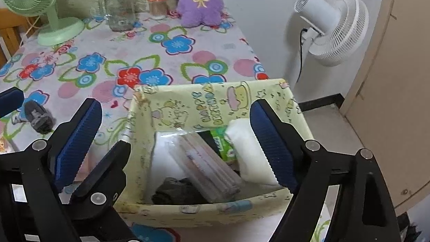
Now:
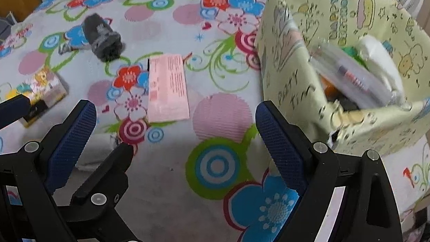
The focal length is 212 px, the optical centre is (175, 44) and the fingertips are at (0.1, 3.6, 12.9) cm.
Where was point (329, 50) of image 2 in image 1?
[186, 140]
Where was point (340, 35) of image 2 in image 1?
[214, 118]
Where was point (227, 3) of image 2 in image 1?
[137, 79]
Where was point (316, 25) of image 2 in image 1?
[185, 114]
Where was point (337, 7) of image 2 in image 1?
[202, 100]
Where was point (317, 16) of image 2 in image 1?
[184, 108]
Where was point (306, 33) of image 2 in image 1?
[177, 120]
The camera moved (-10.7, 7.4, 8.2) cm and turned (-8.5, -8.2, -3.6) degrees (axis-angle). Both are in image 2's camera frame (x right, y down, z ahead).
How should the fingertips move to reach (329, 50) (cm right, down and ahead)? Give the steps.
In image 1: (186, 140)
Lens distortion: too large to triangulate
Estimated depth ≈ 16.4 cm
Right of the camera ≈ 14.8 cm
Down from the camera ≈ 0.5 cm
From the fingertips = (right, down, depth) - fingertips = (14.8, 0.5, 16.4) - (0.1, 3.6, 12.9) = (14.7, -3.1, 3.5) cm
If I closed now, would that point be between the fingertips? no
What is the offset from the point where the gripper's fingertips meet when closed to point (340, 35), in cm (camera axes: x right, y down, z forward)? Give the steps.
In image 1: (214, 118)
Lens distortion: too large to triangulate
Estimated depth ≈ 19.2 cm
Right of the camera ≈ 19.2 cm
Down from the camera ≈ -1.1 cm
From the fingertips = (right, down, depth) - fingertips = (19.2, -1.1, 19.2) - (0.1, 3.6, 12.9) = (19.1, -4.7, 6.3) cm
If I closed now, would that point be between the fingertips? no
